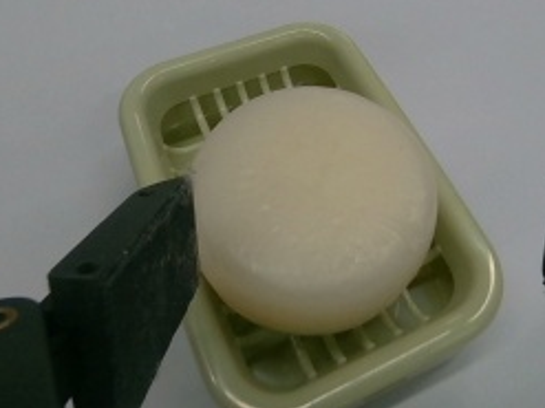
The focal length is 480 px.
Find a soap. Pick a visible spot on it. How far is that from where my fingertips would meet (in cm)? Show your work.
Where the fingertips would meet: at (363, 206), depth ≈ 11.2 cm
Soap: at (314, 177), depth ≈ 12.9 cm
Ahead = object depth − fingertip depth = 12.9 − 11.2 = 1.7 cm
Right of the fingertips ≈ -1.2 cm
Down from the fingertips ≈ -0.7 cm
Total distance = √(ahead² + right² + down²) = √(1.7² + (-1.2)² + (-0.7)²) = 2.2 cm
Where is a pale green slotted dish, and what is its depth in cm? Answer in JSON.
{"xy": [188, 91], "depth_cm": 16.6}
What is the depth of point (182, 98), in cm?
16.6
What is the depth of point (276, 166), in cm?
13.1
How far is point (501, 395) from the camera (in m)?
0.143
